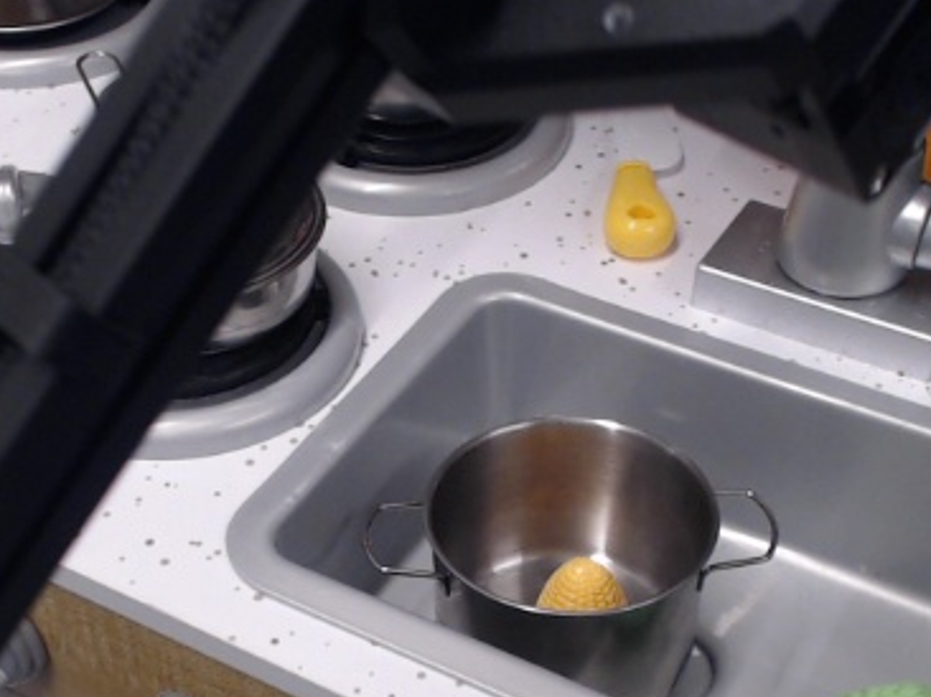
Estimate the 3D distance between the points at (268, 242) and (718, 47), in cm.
5.8
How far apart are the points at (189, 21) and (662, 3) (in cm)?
5.5
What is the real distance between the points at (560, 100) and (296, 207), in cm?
3.5
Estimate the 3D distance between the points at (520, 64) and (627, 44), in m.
0.014
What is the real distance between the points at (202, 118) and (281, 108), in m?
0.010
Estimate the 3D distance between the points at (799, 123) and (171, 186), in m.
0.081
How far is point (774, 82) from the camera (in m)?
0.175
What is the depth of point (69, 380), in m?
0.181
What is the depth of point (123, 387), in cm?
18.7
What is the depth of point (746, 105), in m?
0.205
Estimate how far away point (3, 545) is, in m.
0.187
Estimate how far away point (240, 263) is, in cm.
19.0
